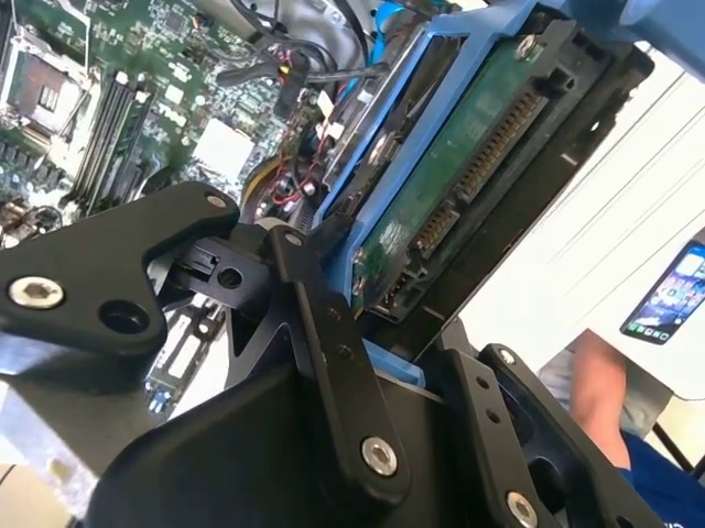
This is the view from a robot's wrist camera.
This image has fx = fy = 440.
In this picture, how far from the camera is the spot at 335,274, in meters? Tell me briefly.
Around 0.132 m.
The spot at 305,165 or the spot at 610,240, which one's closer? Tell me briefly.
Pretty sure it's the spot at 305,165.
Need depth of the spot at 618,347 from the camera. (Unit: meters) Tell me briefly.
I'd say 0.718 m.
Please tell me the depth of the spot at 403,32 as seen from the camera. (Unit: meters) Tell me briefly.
Roughly 0.273 m from the viewpoint.
